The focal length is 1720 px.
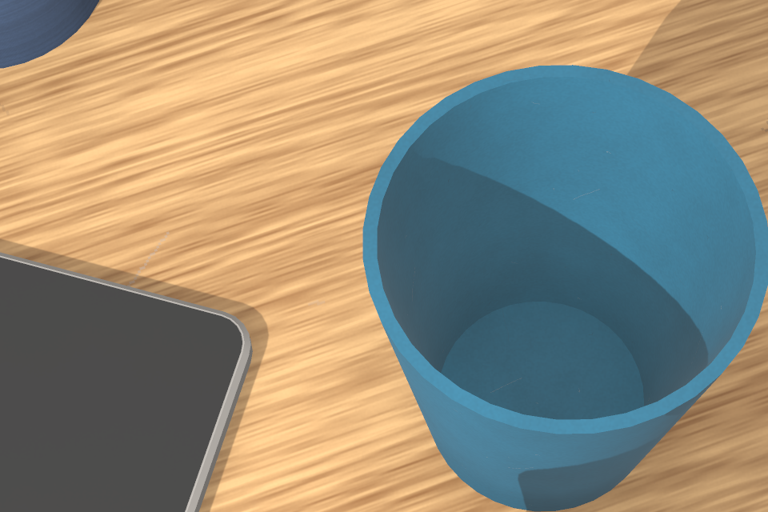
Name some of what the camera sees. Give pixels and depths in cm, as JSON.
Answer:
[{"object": "cup", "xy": [562, 274], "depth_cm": 44.6}]

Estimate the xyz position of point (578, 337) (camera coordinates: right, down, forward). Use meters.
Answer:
(0.051, 0.021, 0.455)

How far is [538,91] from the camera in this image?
0.381 meters

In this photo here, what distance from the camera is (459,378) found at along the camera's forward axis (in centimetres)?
45.1

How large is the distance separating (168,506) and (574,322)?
0.382 ft

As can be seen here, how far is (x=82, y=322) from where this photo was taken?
1.496 feet

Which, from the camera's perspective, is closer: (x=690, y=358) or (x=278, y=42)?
(x=690, y=358)

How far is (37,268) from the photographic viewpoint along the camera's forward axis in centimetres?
46.3

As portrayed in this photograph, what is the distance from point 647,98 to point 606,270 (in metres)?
0.073

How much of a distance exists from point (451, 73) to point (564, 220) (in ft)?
0.279

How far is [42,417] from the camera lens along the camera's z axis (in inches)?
17.54

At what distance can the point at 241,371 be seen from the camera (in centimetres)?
45.0

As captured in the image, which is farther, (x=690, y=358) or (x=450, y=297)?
(x=450, y=297)

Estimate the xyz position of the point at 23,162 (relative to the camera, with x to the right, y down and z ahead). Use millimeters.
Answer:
(-102, -26, 486)

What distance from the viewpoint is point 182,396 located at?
0.447 metres

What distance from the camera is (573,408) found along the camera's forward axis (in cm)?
44.7

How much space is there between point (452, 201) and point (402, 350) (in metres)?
0.062

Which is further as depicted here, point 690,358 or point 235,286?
point 235,286
